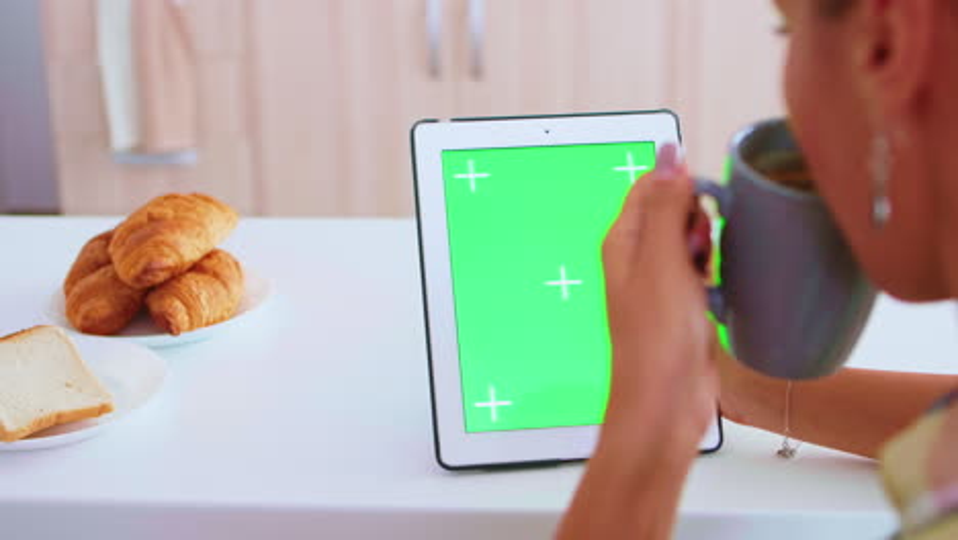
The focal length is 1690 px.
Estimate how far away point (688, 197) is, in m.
0.969
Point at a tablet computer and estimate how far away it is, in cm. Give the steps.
Location: (523, 279)
Edges: (506, 463), (539, 119)
Span in pixels = sqrt((539 - 506)^2 + (463 - 119)^2) = 346 px
Real span ≈ 23.3 cm
Distance from the camera = focal length * real span / span in pixels = 1690 * 23.3 / 346 = 113.8 cm
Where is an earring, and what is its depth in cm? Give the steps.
Location: (881, 181)
Edges: (881, 133), (881, 228)
Span in pixels = 228 - 133 = 95 px
Real span ≈ 4.6 cm
Distance from the camera = focal length * real span / span in pixels = 1690 * 4.6 / 95 = 81.8 cm
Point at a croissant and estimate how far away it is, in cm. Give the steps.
Location: (168, 238)
Edges: (113, 264), (230, 207)
Span in pixels = sqrt((230 - 113)^2 + (264 - 207)^2) = 130 px
Real span ≈ 10.3 cm
Distance from the camera = focal length * real span / span in pixels = 1690 * 10.3 / 130 = 133.9 cm
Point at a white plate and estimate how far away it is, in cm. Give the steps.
Location: (162, 338)
Edges: (56, 324), (265, 301)
Span in pixels = sqrt((265 - 56)^2 + (324 - 301)^2) = 210 px
Real span ≈ 16.5 cm
Distance from the camera = focal length * real span / span in pixels = 1690 * 16.5 / 210 = 132.8 cm
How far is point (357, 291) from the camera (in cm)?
141.0
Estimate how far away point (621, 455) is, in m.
0.953
